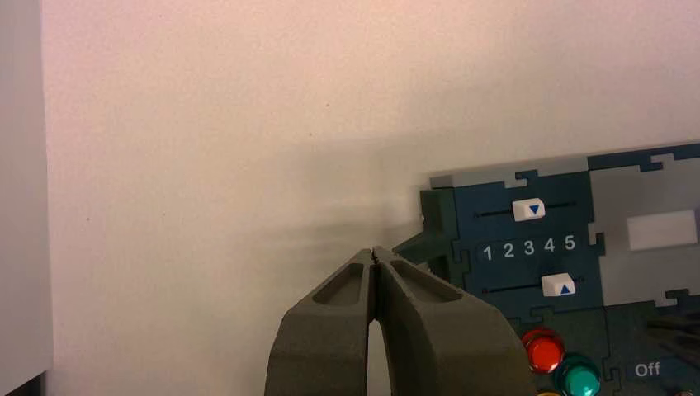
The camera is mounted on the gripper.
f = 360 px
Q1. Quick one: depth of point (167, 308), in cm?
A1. 34.2 centimeters

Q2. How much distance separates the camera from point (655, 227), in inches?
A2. 10.1 inches

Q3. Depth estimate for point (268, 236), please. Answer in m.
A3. 0.341 meters

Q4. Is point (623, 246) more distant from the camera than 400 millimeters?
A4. no

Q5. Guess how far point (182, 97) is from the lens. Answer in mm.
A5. 340 millimeters

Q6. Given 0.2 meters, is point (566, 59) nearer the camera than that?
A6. no

